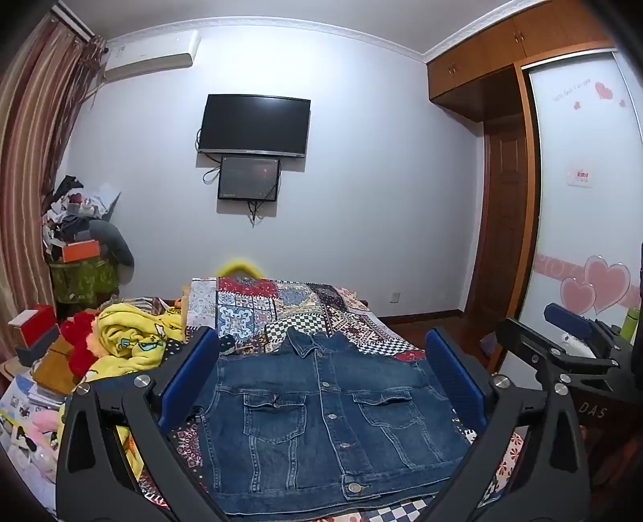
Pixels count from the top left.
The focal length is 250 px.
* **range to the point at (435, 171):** 1.880 metres.
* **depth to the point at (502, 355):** 1.096 metres.
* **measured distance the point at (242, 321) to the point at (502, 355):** 1.421 metres.
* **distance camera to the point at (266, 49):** 1.330 metres.
